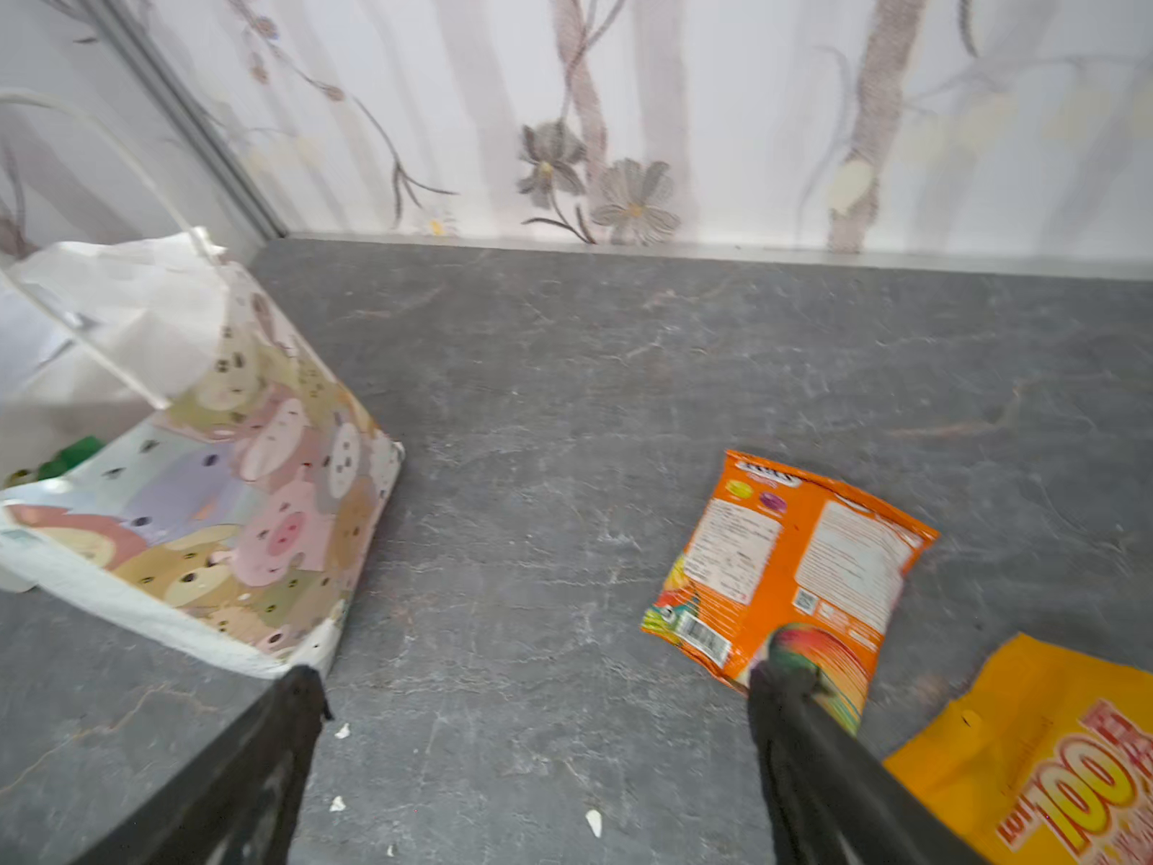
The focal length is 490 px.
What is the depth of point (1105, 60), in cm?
34.4
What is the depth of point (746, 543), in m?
0.337
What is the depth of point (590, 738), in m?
0.324
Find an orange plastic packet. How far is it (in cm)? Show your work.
Position in the image: (787, 574)
Endpoints: (742, 689), (832, 479)
Span in the image = sqrt((832 - 742)^2 + (689 - 479)^2) = 228 px
Physical span ≈ 14.6 cm
Distance = focal length * physical span / span in the image = 490 * 14.6 / 228 = 31.4 cm
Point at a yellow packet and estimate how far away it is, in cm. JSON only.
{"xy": [1056, 767], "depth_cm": 22.9}
